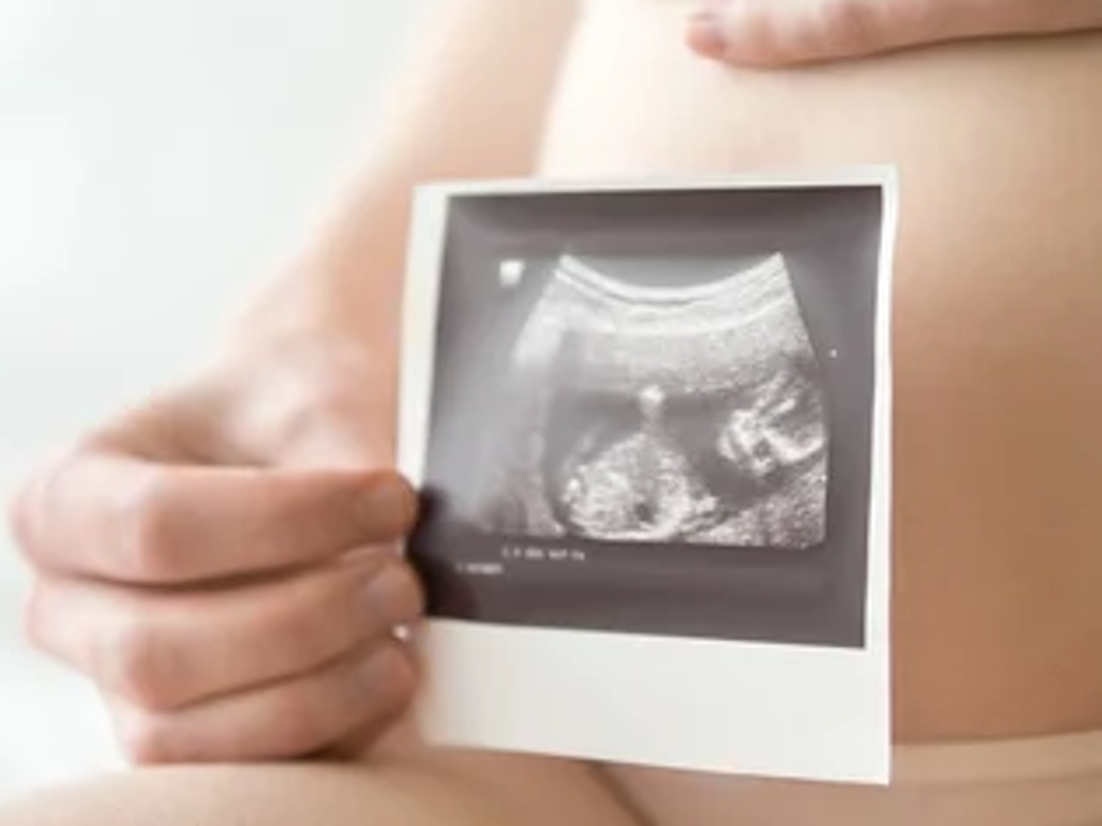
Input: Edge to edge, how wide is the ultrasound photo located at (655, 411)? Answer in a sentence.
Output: The width of the ultrasound photo located at (655, 411) is 9.9 cm.
